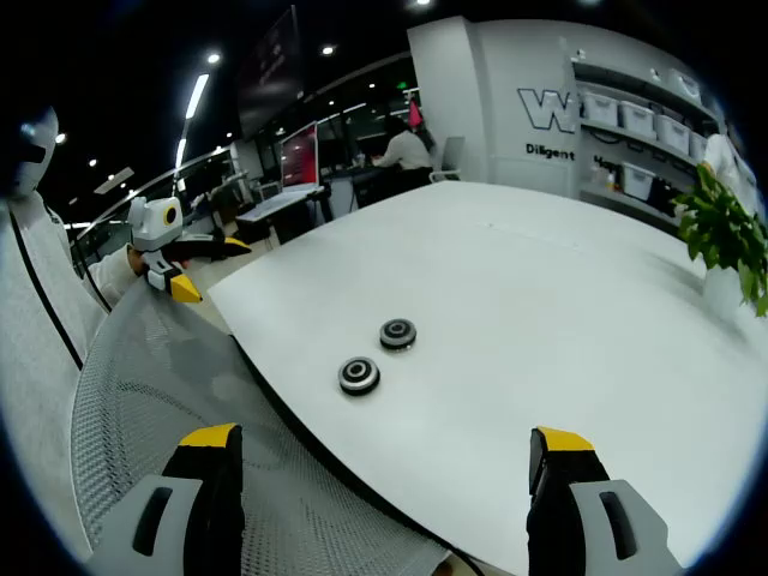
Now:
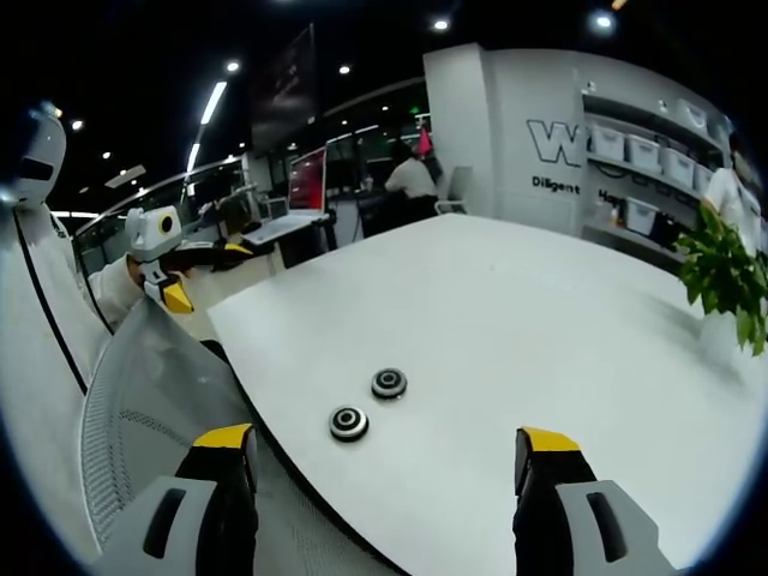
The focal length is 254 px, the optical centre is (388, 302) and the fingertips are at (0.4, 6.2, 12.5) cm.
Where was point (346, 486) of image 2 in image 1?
[360, 442]
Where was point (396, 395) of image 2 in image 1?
[405, 344]
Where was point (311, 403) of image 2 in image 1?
[318, 361]
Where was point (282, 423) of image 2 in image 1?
[288, 383]
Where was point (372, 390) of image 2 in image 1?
[381, 341]
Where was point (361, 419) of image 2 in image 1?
[372, 370]
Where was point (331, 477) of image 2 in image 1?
[343, 435]
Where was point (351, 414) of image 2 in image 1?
[361, 366]
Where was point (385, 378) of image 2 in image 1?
[394, 328]
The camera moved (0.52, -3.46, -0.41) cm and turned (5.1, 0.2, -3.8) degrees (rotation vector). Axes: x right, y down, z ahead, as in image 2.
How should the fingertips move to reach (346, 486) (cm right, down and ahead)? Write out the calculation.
In image 1: (360, 442)
Lens distortion: too large to triangulate
Estimated depth ~ 19.7 cm
Right of the camera ~ -4.1 cm
Down from the camera ~ 17.9 cm
From the fingertips = (right, down, depth) - fingertips = (-4.1, 17.9, 19.7) - (0.4, 6.2, 12.5) = (-4.5, 11.7, 7.2) cm
Between the fingers? no
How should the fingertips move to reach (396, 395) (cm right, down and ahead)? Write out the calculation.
In image 1: (405, 344)
Lens distortion: too large to triangulate
Estimated depth ~ 28.5 cm
Right of the camera ~ 1.0 cm
Down from the camera ~ 10.9 cm
From the fingertips = (right, down, depth) - fingertips = (1.0, 10.9, 28.5) - (0.4, 6.2, 12.5) = (0.6, 4.7, 16.0) cm
Between the fingers? no
